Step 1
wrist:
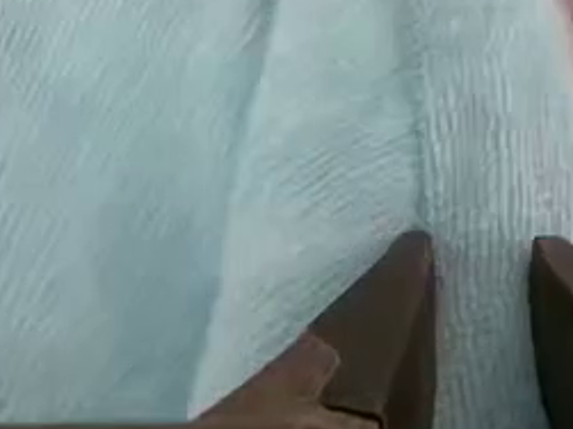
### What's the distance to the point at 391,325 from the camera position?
It's roughly 0.077 meters from the lens.

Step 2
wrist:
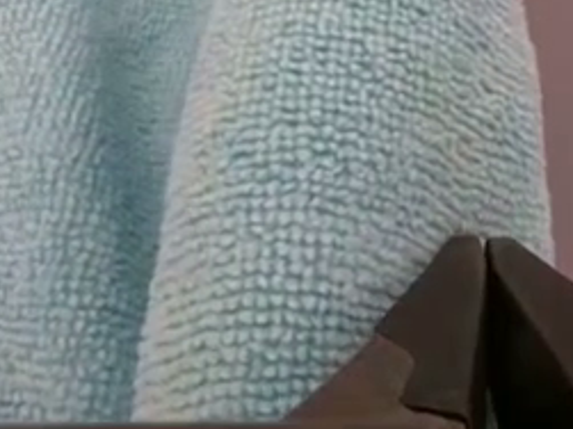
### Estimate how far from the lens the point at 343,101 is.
It's roughly 0.102 meters from the lens.

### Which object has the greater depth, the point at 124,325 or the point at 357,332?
The point at 124,325 is further away.

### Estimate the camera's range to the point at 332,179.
About 0.099 meters from the camera.

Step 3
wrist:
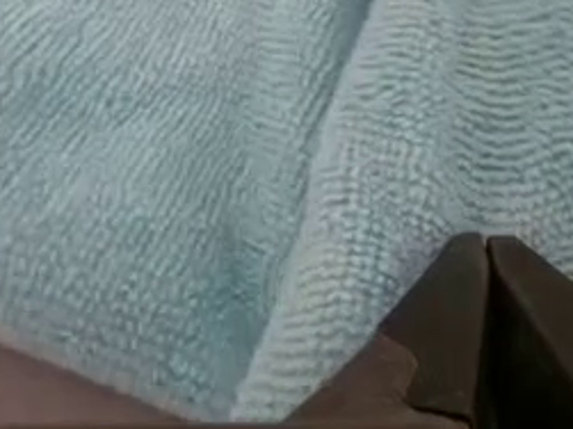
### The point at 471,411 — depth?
Around 0.062 meters.

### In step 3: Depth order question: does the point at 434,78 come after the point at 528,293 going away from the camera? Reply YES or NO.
YES

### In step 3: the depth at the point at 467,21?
Close to 0.117 meters.

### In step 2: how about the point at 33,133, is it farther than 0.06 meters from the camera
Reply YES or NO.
YES

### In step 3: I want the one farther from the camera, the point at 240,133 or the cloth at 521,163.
The point at 240,133 is farther.

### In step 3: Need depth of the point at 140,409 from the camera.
I'd estimate 0.123 meters.

